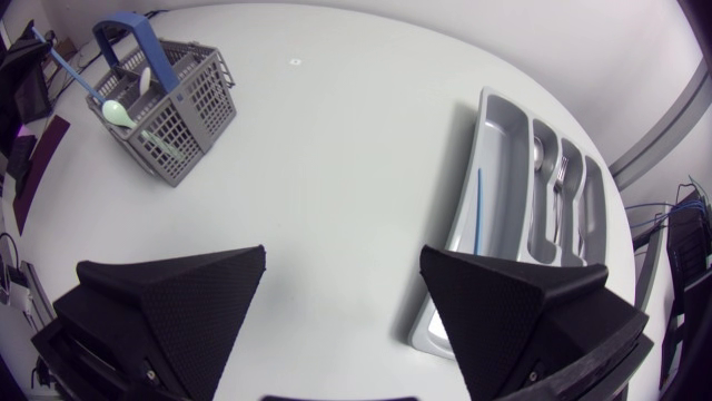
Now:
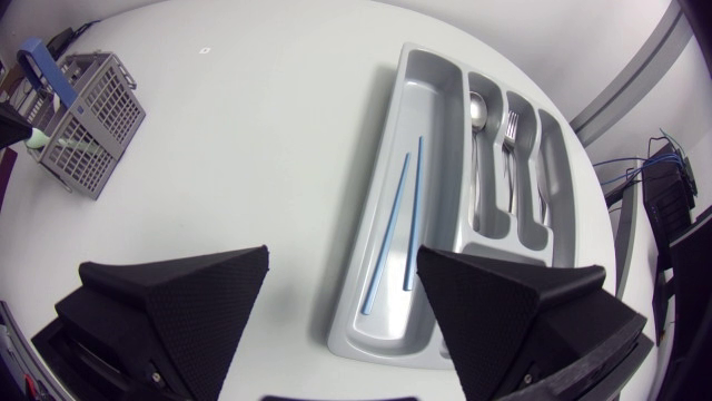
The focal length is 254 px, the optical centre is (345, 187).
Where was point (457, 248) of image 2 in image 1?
hidden
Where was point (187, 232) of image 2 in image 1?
[284, 231]
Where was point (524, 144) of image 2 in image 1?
[570, 186]
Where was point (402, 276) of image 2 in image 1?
hidden
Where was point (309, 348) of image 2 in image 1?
[387, 344]
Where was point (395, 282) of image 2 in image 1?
hidden
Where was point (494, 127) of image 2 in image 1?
[548, 169]
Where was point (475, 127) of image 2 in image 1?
[534, 168]
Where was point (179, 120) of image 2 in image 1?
[275, 126]
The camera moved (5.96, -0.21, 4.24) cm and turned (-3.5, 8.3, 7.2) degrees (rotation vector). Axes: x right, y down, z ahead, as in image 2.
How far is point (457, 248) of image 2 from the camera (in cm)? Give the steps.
Match in image 1: hidden, so can't triangulate
Depth by eye ≈ 19.8 cm
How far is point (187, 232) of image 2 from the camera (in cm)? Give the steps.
Match in image 1: (284, 231)
Lens distortion: too large to triangulate
Depth by eye ≈ 21.6 cm
